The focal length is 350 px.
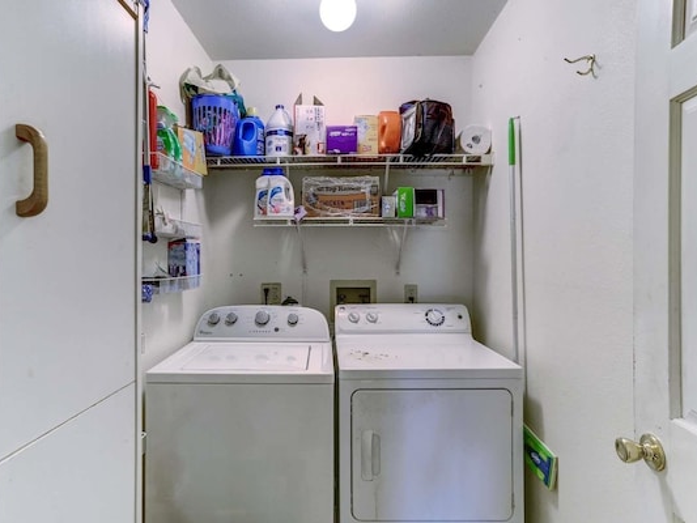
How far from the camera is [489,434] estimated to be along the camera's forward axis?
4.47 ft

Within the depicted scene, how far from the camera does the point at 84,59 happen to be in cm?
69

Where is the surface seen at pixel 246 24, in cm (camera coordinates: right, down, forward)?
(-53, -123, 177)

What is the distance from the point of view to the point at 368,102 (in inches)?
83.3

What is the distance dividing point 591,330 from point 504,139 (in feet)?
3.27

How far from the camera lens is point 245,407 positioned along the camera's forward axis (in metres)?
1.30

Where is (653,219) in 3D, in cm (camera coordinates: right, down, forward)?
(59, -8, 72)

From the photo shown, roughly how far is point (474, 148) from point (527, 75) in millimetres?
439

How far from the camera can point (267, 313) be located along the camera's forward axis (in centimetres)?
185

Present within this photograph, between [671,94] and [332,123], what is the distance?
1.68 meters

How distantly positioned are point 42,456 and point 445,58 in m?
2.48

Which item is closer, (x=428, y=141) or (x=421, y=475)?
(x=421, y=475)

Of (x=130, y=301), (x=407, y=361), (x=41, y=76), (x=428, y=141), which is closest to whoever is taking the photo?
(x=41, y=76)

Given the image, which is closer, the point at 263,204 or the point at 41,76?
the point at 41,76

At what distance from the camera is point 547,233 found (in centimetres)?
137

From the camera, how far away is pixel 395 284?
2.13 m

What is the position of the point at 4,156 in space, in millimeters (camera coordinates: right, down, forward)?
(-549, -168, 525)

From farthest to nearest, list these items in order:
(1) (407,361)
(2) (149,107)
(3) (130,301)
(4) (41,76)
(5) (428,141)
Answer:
(5) (428,141) → (1) (407,361) → (2) (149,107) → (3) (130,301) → (4) (41,76)

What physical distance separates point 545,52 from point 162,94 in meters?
1.58

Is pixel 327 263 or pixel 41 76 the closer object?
pixel 41 76

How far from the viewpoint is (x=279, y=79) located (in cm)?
209

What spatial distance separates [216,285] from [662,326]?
1.94m

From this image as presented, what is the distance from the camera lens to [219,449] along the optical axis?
1.29 meters
